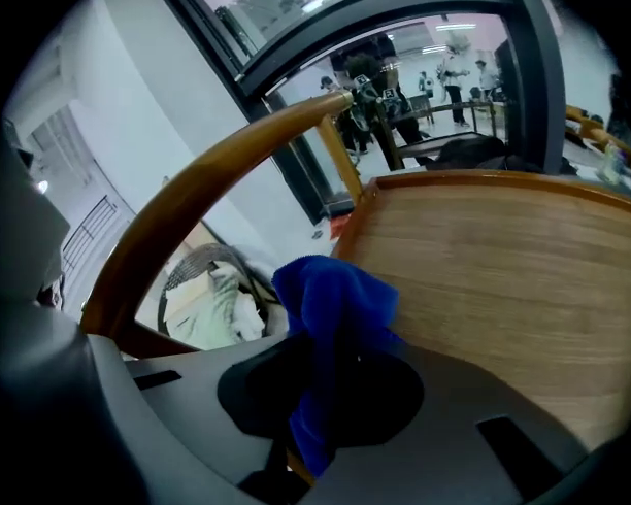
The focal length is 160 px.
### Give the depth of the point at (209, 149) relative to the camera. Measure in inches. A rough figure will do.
3

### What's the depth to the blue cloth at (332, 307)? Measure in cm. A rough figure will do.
9

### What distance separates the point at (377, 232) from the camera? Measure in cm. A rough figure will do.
16

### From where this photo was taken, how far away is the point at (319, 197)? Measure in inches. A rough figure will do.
29

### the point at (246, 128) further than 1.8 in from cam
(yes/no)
yes

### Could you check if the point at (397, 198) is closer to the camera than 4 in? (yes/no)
no

